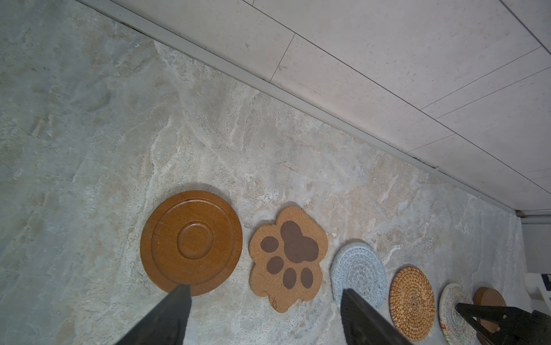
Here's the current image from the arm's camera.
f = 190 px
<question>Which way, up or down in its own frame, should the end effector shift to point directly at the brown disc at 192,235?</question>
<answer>Down.</answer>
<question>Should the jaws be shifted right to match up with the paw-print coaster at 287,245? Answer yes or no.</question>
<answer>Yes.</answer>
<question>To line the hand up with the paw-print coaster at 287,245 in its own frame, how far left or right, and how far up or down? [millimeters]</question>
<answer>Right: 27 millimetres and down: 106 millimetres.</answer>
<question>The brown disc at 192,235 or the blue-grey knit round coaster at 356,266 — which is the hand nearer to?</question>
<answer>The brown disc.</answer>
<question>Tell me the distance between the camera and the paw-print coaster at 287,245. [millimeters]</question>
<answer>265 millimetres.</answer>
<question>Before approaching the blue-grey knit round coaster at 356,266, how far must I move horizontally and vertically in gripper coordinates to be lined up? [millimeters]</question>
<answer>Right: 138 millimetres and down: 159 millimetres.</answer>
